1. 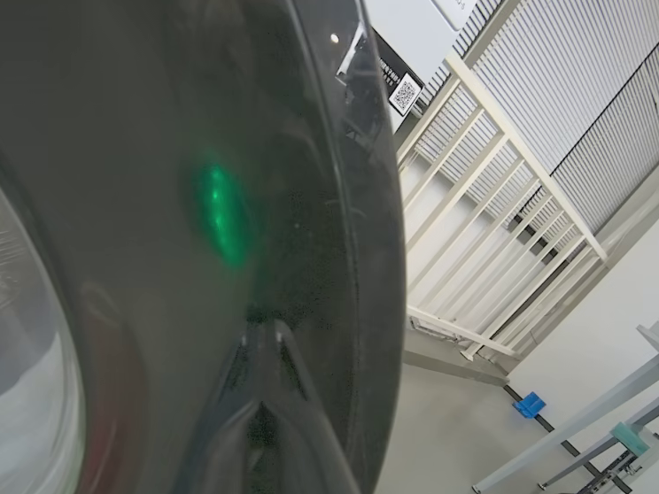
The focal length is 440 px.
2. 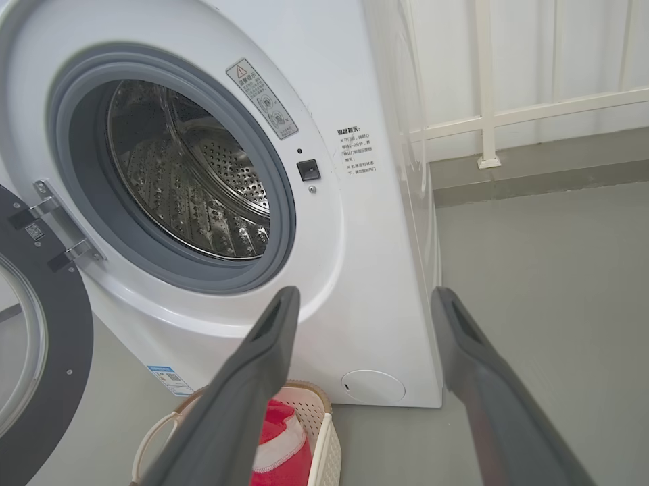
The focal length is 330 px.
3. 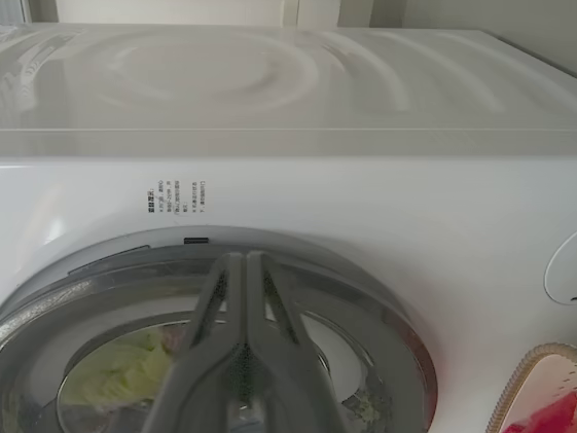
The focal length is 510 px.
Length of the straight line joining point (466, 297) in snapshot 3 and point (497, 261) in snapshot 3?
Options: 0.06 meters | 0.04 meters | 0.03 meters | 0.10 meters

0.04 meters

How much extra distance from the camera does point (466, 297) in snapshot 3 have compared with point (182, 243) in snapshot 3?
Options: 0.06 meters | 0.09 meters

0.09 meters

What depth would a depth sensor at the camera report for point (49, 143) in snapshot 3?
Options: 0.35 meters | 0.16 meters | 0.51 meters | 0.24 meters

0.35 meters

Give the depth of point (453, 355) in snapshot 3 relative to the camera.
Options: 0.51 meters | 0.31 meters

0.51 meters

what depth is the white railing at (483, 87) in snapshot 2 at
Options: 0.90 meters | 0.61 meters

0.90 meters

